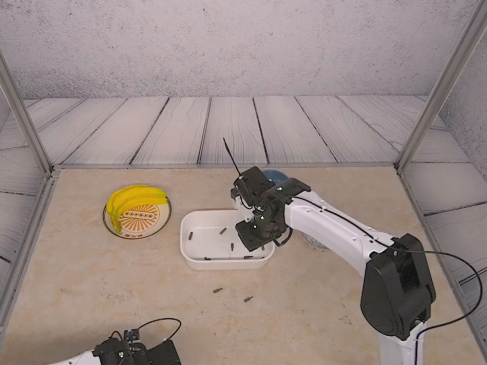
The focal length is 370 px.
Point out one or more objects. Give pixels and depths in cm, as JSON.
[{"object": "patterned plate", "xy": [137, 222], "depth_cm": 108.3}, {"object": "yellow bananas", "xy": [121, 199], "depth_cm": 107.5}]
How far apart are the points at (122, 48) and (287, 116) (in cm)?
50.9
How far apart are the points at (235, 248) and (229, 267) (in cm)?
6.3
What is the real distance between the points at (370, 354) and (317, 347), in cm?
11.7
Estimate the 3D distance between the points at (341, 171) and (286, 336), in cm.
59.4
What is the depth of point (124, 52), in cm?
98.0
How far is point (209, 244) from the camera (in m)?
1.027
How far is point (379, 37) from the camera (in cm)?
94.8
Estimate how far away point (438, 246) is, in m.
1.085
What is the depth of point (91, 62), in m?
0.996
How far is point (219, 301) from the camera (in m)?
0.936
